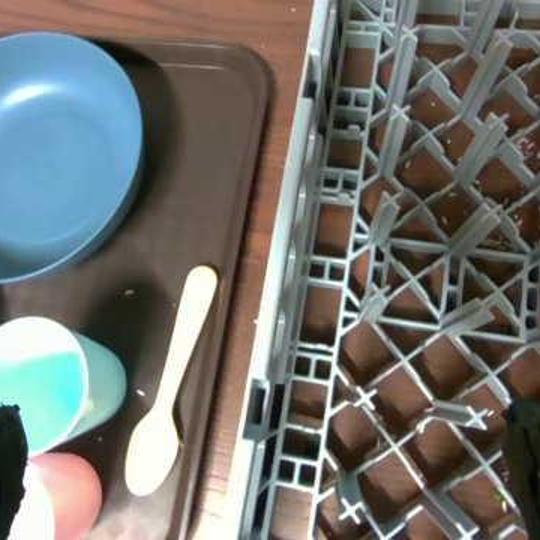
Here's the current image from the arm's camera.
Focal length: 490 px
Measure the gap from the fingertips to the brown tray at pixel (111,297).
[a] 6.9 cm [b] 29.4 cm [c] 3.4 cm [d] 14.3 cm
Answer: b
I need the distance between the fingertips and the dishwasher rack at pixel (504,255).
[a] 106.4 cm [b] 28.5 cm [c] 55.0 cm [d] 205.8 cm
Answer: b
